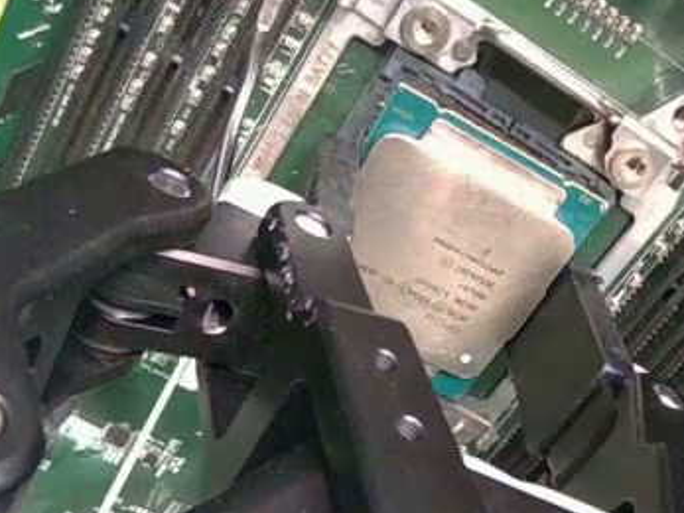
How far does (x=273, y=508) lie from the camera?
6.9 centimetres

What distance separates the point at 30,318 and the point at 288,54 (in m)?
0.083

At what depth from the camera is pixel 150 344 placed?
0.343ft

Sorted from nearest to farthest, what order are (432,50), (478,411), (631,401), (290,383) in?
(290,383), (631,401), (432,50), (478,411)

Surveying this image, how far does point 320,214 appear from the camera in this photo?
0.387 feet

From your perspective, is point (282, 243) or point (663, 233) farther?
point (663, 233)

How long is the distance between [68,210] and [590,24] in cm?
9.9

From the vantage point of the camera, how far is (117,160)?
0.106 m

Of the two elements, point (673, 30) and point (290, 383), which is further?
point (673, 30)

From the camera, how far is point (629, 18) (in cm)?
14.0

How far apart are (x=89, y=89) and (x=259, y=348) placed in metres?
0.068

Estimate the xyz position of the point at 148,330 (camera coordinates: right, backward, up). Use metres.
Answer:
(-0.025, -0.103, -0.010)

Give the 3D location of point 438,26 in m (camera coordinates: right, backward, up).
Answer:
(0.017, -0.136, 0.040)

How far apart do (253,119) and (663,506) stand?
0.329 feet

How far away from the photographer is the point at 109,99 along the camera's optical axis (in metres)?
0.149

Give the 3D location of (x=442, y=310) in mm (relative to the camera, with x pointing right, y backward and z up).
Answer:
(19, -148, -10)

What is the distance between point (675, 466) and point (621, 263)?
0.230ft

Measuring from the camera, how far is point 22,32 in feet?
0.408

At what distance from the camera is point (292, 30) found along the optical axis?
0.144 m

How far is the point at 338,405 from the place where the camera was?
7.7 centimetres

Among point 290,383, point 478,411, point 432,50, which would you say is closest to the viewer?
point 290,383

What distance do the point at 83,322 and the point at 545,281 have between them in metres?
0.084

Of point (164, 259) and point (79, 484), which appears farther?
point (79, 484)
